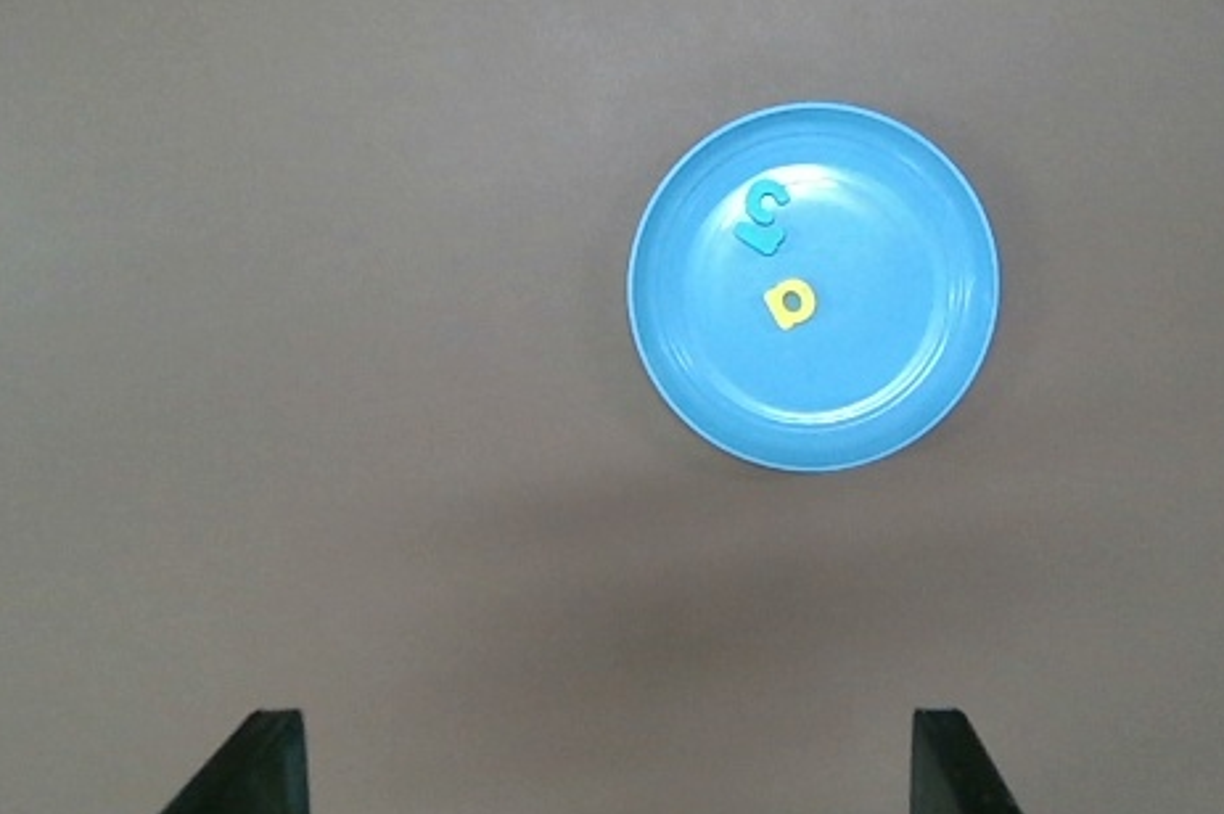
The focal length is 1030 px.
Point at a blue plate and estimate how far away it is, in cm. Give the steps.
Position in the image: (812, 273)
Opposite edges: (682, 418), (944, 156)
Apparent size = √((944 − 682)² + (418 − 156)²) = 371 px
Physical size ≈ 19.7 cm
Depth = focal length × physical size / apparent size = 1030 × 19.7 / 371 = 54.7 cm
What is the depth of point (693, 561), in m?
0.59
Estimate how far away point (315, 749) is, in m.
0.62
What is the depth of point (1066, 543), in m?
0.58
